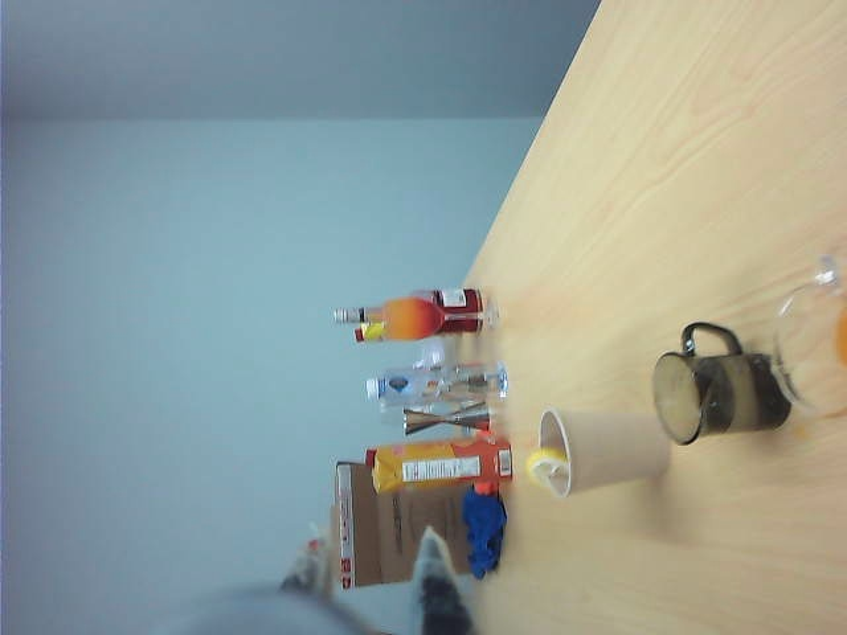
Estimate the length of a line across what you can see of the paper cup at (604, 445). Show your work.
Physical size ~ 5.8 cm
Opposite edges: (597, 413), (613, 483)
Size in the image = sqrt((613 - 597)**2 + (483 - 413)**2) = 72 px
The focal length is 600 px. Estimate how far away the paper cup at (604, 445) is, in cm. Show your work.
Depth = focal length * physical size / size in the image = 600 * 5.8 / 72 = 48.3 cm
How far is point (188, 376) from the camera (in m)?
2.03
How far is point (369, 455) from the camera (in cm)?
101.8
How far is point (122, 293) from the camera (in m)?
2.10
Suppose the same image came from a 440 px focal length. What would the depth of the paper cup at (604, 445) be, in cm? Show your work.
Depth = focal length * physical size / size in the image = 440 * 5.8 / 72 = 35.4 cm
